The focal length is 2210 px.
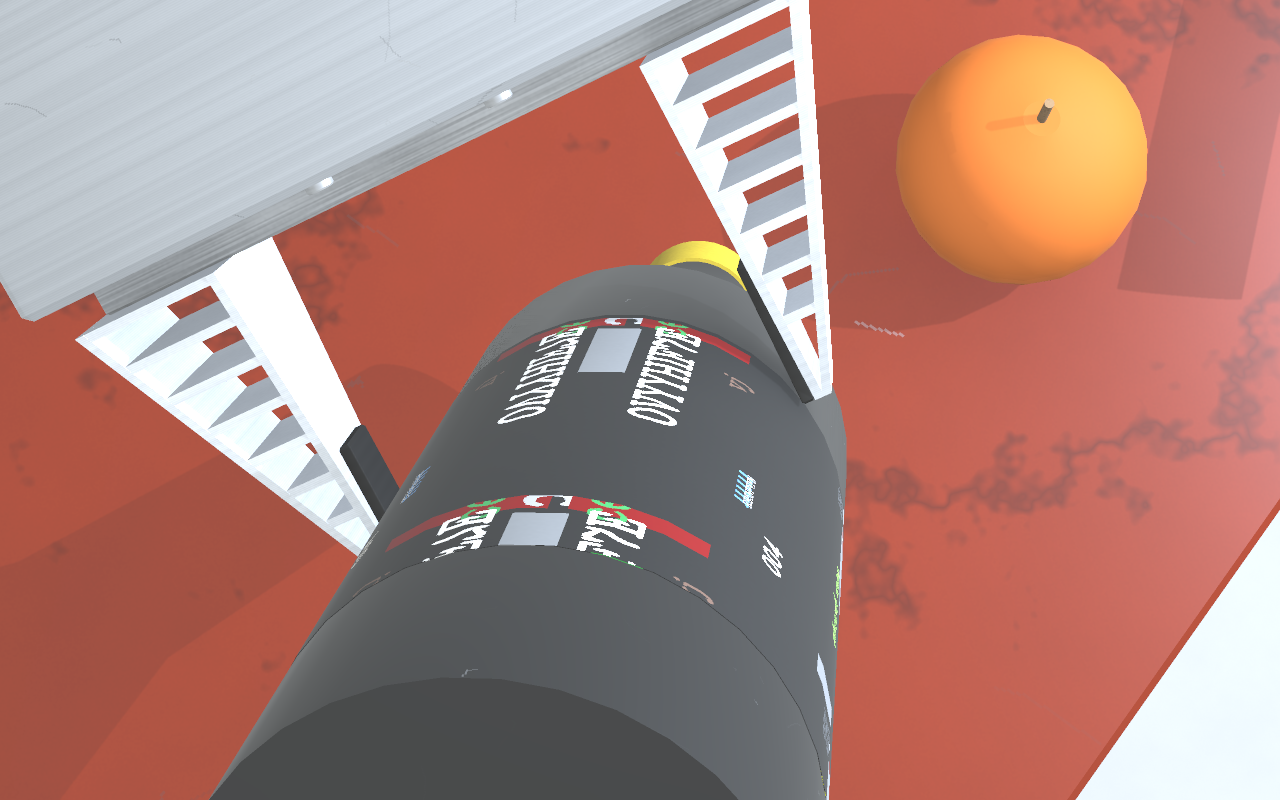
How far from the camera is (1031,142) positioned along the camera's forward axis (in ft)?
1.809

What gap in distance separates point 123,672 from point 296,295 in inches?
8.13

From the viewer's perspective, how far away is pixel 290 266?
604 mm

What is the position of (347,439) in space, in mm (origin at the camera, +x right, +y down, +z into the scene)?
(-52, 7, 397)

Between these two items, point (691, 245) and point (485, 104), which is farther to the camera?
point (691, 245)

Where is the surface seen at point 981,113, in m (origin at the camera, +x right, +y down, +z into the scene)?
(0.086, -0.072, 0.555)

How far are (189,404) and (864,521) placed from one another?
0.802ft

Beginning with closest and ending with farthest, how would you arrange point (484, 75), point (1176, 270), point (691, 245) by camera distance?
1. point (484, 75)
2. point (691, 245)
3. point (1176, 270)

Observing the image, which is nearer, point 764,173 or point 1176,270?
point 764,173

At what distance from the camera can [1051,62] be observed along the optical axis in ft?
1.838

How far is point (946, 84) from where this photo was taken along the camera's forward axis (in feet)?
1.856

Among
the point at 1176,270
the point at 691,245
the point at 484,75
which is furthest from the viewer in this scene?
the point at 1176,270

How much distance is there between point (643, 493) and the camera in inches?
11.97

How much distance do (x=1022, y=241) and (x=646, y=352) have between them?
0.219 meters

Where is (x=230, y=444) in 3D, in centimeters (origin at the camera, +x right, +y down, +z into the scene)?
(-7.2, 0.8, 39.0)

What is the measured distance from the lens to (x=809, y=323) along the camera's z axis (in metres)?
0.601

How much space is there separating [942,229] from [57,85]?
0.269m

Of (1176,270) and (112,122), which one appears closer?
(112,122)

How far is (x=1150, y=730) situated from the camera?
4.147ft

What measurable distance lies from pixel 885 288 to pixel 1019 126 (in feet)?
0.229

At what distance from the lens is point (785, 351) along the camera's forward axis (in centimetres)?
37.8

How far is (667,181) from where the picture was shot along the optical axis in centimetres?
61.1

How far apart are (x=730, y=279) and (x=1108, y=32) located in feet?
0.565
